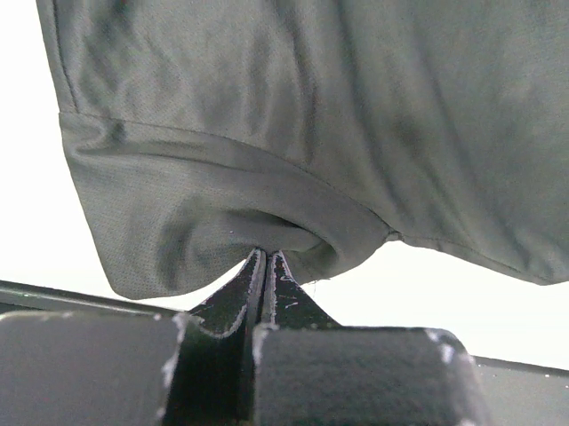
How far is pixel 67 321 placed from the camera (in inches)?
1.32

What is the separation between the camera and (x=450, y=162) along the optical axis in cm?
19.3

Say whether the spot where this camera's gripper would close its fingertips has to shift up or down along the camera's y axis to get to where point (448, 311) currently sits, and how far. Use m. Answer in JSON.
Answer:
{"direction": "down", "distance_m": 0.049}

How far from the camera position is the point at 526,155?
0.196 meters

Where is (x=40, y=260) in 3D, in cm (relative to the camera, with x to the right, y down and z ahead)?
(-13.6, 2.5, 19.4)

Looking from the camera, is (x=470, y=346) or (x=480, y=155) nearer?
(x=480, y=155)

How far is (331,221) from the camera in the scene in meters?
0.188

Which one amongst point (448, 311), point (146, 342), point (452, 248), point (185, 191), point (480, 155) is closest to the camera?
point (146, 342)

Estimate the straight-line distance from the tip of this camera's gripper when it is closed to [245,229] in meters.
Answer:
0.030

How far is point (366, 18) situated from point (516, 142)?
0.110m

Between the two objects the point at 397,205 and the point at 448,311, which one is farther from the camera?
the point at 448,311

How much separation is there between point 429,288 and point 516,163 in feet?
0.304

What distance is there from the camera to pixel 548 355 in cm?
27.0

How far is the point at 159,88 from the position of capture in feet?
0.532

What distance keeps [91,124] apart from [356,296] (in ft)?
0.589

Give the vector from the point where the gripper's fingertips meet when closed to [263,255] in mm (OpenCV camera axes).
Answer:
(-2, -2, -12)

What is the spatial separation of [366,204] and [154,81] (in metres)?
0.128

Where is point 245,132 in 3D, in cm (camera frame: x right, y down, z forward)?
(-1.9, -4.2, 17.5)

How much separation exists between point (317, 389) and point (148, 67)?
0.547 ft

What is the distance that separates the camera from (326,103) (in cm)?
17.3

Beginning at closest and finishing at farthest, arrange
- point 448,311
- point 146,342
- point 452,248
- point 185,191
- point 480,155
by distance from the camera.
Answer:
point 146,342 → point 185,191 → point 480,155 → point 452,248 → point 448,311

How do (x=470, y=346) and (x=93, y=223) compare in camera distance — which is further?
(x=470, y=346)

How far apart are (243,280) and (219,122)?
9.6cm

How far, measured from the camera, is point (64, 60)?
0.501 ft

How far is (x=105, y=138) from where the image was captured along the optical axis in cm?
16.6

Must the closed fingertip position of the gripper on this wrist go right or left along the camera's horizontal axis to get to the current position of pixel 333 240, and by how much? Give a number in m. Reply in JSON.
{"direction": "right", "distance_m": 0.033}

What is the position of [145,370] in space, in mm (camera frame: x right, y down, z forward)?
(-12, 14, 31)
